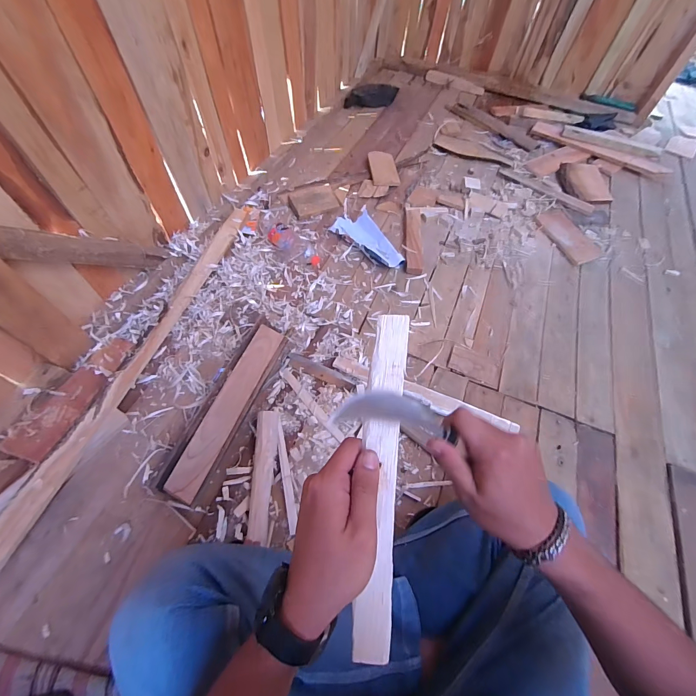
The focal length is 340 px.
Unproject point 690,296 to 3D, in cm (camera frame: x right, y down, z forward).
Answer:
(107.1, -16.0, 106.3)

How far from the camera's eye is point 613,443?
0.787 metres

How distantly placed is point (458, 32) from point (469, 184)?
1042 millimetres

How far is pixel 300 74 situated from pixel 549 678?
65.70 inches

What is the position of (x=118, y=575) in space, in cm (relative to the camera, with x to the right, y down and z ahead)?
(-39.4, 39.1, 58.4)

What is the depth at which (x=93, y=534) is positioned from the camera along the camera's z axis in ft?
1.978

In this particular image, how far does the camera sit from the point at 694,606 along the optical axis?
2.057ft

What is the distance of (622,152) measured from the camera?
4.554ft

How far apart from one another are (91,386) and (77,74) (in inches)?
22.70

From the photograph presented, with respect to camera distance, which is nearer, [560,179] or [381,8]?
[560,179]

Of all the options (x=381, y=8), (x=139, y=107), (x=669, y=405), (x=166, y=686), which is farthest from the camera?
(x=381, y=8)

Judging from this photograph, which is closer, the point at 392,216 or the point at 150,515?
the point at 150,515

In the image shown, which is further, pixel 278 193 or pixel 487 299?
pixel 278 193

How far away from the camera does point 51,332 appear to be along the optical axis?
2.195ft

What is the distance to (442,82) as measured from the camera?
1.687 m

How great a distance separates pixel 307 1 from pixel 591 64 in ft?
4.280

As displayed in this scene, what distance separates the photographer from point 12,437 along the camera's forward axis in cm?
63.3

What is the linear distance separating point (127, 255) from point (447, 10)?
1.887m

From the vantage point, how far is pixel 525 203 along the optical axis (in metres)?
1.220

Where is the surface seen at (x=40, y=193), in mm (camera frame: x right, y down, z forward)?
(-569, -286, 629)

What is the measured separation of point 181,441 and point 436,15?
2.173m

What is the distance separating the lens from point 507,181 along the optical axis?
1290 mm

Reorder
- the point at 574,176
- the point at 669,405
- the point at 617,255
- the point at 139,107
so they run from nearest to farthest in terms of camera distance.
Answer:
the point at 139,107, the point at 669,405, the point at 617,255, the point at 574,176
